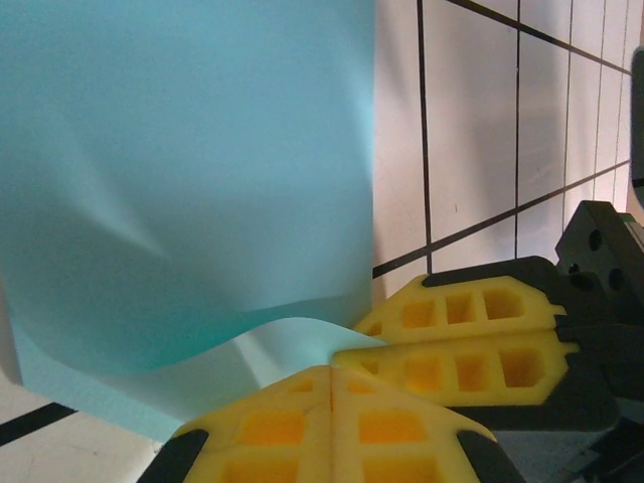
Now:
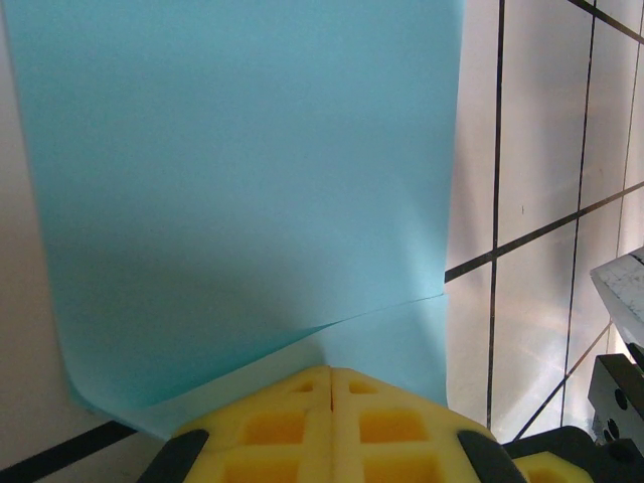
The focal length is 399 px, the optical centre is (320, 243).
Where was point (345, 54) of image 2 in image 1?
[262, 79]
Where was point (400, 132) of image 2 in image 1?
[322, 143]
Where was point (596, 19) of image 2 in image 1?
[521, 33]
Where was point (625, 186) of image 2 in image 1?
[566, 183]
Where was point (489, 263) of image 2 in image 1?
[423, 257]
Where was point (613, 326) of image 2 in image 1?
hidden
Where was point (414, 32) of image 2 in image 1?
[330, 55]
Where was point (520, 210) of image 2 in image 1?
[453, 209]
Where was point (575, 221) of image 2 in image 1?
[513, 217]
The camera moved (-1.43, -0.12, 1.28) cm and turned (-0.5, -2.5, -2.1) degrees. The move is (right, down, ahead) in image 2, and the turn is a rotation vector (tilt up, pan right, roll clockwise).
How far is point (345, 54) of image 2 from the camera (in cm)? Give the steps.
Same point in image 1: (262, 79)
Lens distortion: small
With the camera's turn undone = (262, 79) rotated by (0.5, 2.5, 2.1) degrees = (286, 74)
Shift in x = 286 − 345 = -59 px
Pixels from centre = 286 − 320 = -34 px
Depth = (focal length × move right − pixels from centre × move ahead) ÷ shift = (399 × (-1.43) − (-34) × 1.28) ÷ (-59) = (-570.57 − (-43.52)) ÷ (-59) = -527.05 ÷ (-59) = 8.9 cm
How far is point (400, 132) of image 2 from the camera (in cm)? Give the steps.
Same point in image 1: (322, 143)
Lens distortion: small
With the camera's turn undone = (322, 143) rotated by (0.5, 2.5, 2.1) degrees = (343, 140)
Shift in x = 343 − 400 = -57 px
Pixels from centre = 343 − 320 = 23 px
Depth = (focal length × move right − pixels from centre × move ahead) ÷ shift = (399 × (-1.43) − 23 × 1.28) ÷ (-57) = (-570.57 − 29.44) ÷ (-57) = -600.01 ÷ (-57) = 10.5 cm
